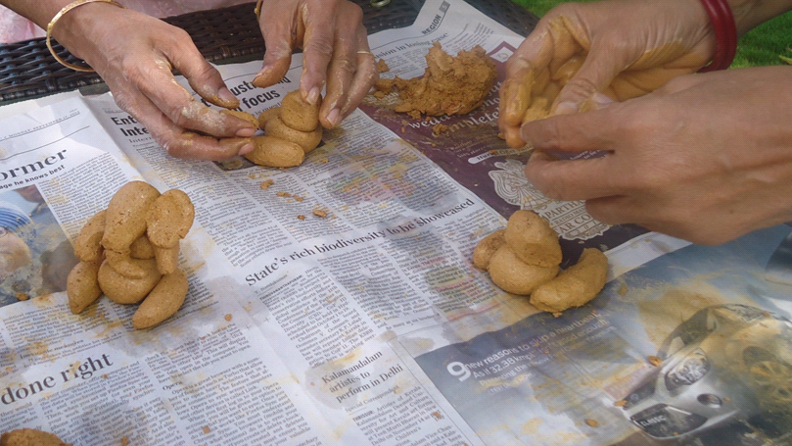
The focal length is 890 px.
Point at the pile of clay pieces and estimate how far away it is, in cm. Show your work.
Location: (134, 253)
Endpoints: (113, 300), (169, 190)
Span in pixels = sqrt((169 - 113)**2 + (300 - 190)**2) = 123 px
Actual span ~ 8.5 cm
Depth = focal length * actual span / span in pixels = 890 * 8.5 / 123 = 61.5 cm
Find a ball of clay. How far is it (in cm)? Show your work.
Location: (574, 283)
Endpoints: (538, 308), (607, 261)
Span in pixels = sqrt((607 - 538)**2 + (308 - 261)**2) = 83 px
Actual span ~ 5.8 cm
Depth = focal length * actual span / span in pixels = 890 * 5.8 / 83 = 62.2 cm
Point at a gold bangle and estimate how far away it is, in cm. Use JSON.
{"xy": [61, 16], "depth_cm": 73.1}
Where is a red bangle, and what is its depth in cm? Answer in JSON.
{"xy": [715, 14], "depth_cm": 68.3}
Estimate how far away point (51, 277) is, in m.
0.64
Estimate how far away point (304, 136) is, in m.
0.75
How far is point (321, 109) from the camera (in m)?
0.75
